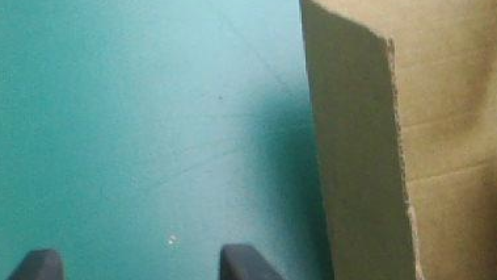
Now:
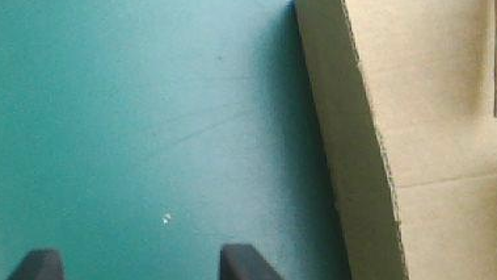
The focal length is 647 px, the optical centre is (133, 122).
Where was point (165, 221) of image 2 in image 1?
[171, 242]
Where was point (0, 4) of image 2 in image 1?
[27, 46]
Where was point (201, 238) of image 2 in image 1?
[202, 259]
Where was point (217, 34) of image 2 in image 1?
[219, 76]
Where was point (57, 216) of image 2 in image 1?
[72, 235]
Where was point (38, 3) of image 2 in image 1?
[61, 45]
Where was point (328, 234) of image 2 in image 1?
[316, 257]
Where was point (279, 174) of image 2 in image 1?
[273, 202]
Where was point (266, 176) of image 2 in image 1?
[261, 204]
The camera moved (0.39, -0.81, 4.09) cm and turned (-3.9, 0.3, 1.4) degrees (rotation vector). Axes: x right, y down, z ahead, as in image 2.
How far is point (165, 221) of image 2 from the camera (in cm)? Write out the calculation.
Same point in image 1: (171, 242)
Lens distortion: small
Without the rotation = (171, 242) rotated by (3.9, -0.3, -1.4) degrees = (170, 196)
Parallax in y = 196 - 221 = -25 px
Pixels from centre = 196 - 122 = 74 px
Depth = (focal length * move down - pixels from centre * move ahead) / parallax = (647 * (-0.81) - 74 * 4.09) / (-25) = (-524.07 - 302.66) / (-25) = -826.73 / (-25) = 33.1 cm
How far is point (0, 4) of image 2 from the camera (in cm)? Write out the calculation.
Same point in image 1: (27, 46)
Lens distortion: small
Without the rotation = (27, 46) rotated by (3.9, -0.3, -1.4) degrees = (20, 4)
Parallax in x = 20 - 0 = 20 px
Pixels from centre = 20 - 133 = -113 px
Depth = (focal length * move right - pixels from centre * move ahead) / parallax = (647 * 0.39 - (-113) * 4.09) / 20 = (252.33 - (-462.17)) / 20 = 714.5 / 20 = 35.7 cm
